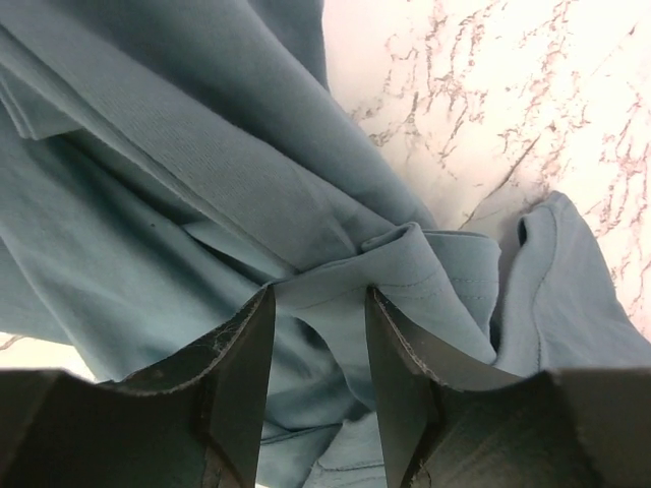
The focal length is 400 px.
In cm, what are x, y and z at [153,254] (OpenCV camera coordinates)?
(-7.4, 0.4, 17.2)

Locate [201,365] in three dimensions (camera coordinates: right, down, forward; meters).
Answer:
(-0.025, 0.025, 0.080)

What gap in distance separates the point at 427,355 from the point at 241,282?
0.12 meters

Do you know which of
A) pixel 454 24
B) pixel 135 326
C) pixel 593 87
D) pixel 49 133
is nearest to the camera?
pixel 49 133

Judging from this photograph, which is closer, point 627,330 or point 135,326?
point 135,326

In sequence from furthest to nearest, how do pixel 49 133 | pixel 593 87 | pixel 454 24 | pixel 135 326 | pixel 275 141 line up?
1. pixel 593 87
2. pixel 454 24
3. pixel 135 326
4. pixel 49 133
5. pixel 275 141

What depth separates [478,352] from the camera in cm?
16.3

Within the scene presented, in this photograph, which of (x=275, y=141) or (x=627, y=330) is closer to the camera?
(x=275, y=141)

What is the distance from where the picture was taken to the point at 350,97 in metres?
0.21

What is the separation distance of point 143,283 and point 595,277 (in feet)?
0.81

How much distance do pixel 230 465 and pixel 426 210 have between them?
130mm

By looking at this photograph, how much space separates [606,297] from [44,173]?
29.6 centimetres

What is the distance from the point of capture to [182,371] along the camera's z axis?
0.251 ft

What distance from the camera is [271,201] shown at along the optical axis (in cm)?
12.2

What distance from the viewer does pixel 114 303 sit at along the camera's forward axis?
0.17 metres

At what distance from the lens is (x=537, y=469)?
0.04m

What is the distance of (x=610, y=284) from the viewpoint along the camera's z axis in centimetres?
23.5

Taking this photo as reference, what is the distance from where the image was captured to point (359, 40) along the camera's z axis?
21.1 cm

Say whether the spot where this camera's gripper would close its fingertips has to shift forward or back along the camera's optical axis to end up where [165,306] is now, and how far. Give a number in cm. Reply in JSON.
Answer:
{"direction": "forward", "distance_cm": 2.4}

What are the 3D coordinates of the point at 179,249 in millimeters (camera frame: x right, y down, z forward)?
(-66, 2, 182)

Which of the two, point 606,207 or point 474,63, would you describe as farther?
point 606,207

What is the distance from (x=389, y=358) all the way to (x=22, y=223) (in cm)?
14.7

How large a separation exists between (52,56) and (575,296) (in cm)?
25.9

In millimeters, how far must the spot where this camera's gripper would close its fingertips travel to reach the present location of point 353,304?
14

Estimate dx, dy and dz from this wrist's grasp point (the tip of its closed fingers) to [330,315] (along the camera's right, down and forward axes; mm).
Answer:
(4, 7, 8)

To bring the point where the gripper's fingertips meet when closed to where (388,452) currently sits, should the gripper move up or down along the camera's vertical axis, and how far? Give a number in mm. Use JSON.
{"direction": "down", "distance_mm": 34}

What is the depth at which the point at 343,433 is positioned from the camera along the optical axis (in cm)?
18.9
